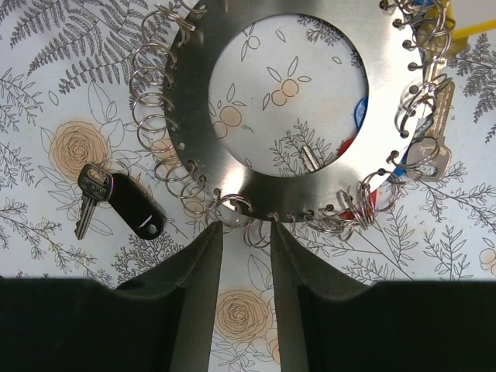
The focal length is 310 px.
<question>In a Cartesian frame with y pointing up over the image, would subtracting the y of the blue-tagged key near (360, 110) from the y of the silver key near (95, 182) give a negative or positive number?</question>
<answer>negative</answer>
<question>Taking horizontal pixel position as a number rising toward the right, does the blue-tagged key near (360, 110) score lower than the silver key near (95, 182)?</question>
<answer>no</answer>
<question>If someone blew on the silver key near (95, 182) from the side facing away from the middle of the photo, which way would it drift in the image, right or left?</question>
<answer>right</answer>
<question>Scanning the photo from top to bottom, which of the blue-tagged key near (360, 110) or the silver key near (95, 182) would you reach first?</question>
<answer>the blue-tagged key</answer>
